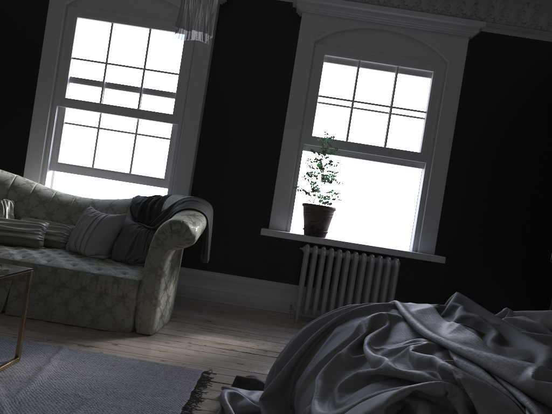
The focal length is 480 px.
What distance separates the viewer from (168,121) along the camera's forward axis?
529 cm

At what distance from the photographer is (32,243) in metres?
4.29

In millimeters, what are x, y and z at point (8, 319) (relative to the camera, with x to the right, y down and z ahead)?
(-2022, 781, 3610)

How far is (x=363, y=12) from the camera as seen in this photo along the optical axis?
5160 millimetres

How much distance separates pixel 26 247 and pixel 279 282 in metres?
2.58

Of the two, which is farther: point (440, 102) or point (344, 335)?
point (440, 102)

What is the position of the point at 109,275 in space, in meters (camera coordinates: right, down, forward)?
(-1.31, 0.46, 3.77)

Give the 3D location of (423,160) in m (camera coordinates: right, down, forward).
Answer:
(1.62, -0.62, 5.26)

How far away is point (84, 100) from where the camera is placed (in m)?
5.33

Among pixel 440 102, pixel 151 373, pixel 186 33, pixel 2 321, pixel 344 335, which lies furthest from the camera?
pixel 440 102

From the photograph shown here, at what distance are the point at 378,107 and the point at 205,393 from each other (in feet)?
12.1

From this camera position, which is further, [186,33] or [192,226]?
[192,226]

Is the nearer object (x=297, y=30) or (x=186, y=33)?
(x=186, y=33)

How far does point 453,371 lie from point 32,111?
5.42m

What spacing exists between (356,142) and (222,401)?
350 cm

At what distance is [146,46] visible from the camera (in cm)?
530

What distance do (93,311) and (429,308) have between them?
2545mm

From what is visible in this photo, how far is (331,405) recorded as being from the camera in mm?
1825

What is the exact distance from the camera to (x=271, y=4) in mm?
5372

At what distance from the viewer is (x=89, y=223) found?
4385 mm

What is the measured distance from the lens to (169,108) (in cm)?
532

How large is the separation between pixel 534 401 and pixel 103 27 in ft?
17.8

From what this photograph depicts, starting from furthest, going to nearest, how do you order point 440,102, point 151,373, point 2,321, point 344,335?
point 440,102
point 2,321
point 151,373
point 344,335
